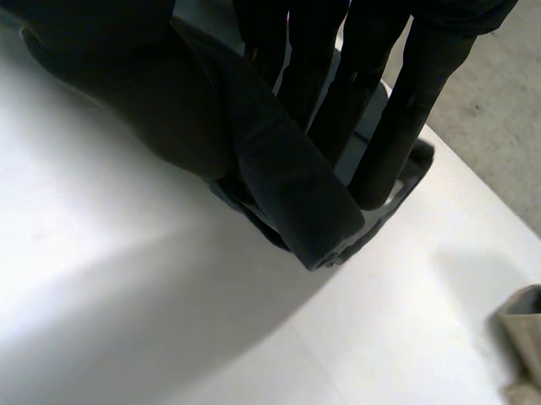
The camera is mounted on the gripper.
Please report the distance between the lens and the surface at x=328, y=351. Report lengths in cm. 21.9 centimetres
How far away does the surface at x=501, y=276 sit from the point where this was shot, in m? 0.405 metres
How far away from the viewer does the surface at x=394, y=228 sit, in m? 0.345 metres
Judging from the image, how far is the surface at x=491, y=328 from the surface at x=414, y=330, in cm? 11.5 centimetres
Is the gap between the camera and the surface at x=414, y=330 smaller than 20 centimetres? no
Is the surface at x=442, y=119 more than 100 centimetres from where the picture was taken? no
